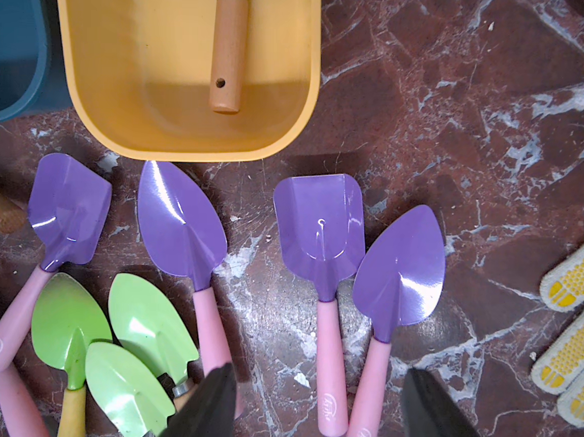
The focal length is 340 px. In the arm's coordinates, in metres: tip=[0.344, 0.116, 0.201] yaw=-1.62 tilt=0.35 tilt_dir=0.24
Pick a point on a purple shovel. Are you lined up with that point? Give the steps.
Purple shovel: pixel (316, 203)
Where the gripper would land: (343, 223)
Gap right in the picture: about -0.021 m
Gap up in the picture: about 0.016 m
Picture right, in the arm's axes = (cos(yaw), sin(yaw)) = (cos(-1.62), sin(-1.62)) = (-0.049, -0.999)
Picture up, in the arm's axes = (-sin(yaw), cos(yaw)) = (0.999, -0.049)
Move = gap right * picture right + gap up * picture up = -0.021 * (-0.049, -0.999) + 0.016 * (0.999, -0.049) = (0.017, 0.020) m
Target = tip + move = (0.344, 0.116) + (0.017, 0.020) = (0.361, 0.136) m
Distance to move = sqrt(0.017^2 + 0.020^2) = 0.026 m
Lined up (within 0.02 m)? 0.026 >= 0.02, so no
